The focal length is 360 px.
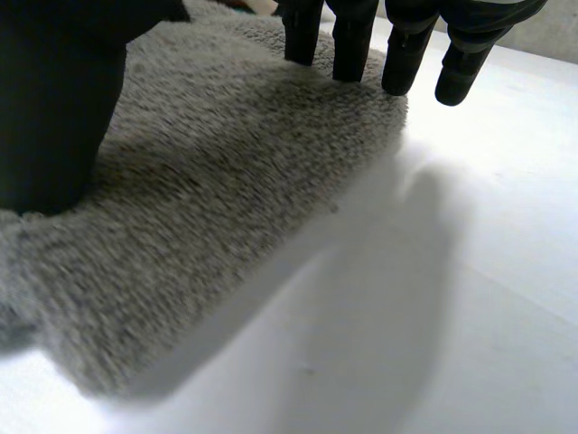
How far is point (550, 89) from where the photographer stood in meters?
0.355

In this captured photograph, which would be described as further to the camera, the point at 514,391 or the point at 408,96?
the point at 408,96

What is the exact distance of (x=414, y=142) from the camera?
222mm

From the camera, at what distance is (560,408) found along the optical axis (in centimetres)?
9.9

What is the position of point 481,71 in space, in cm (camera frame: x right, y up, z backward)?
(21.0, 15.2, -37.8)

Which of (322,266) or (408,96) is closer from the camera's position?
(322,266)

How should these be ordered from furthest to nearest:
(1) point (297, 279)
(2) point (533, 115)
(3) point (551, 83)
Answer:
(3) point (551, 83)
(2) point (533, 115)
(1) point (297, 279)

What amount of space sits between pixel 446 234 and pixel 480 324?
4.6cm

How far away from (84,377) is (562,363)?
0.140 metres

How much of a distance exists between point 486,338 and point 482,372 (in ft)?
0.045

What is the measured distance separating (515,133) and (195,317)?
0.253m

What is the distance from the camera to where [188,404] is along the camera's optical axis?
0.311ft

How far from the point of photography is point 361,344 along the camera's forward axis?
111mm

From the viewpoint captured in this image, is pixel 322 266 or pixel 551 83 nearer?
pixel 322 266

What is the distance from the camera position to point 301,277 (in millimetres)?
131

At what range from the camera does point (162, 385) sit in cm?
9.8

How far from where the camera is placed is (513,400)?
10.0cm

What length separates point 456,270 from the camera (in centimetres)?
13.9

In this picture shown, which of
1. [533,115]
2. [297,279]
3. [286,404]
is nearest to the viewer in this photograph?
[286,404]

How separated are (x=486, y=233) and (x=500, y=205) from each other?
2.8cm

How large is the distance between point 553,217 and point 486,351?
9.9cm

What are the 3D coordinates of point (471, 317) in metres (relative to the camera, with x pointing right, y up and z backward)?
(0.064, -0.036, -0.123)

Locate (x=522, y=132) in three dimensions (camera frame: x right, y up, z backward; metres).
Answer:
(0.170, 0.059, -0.254)
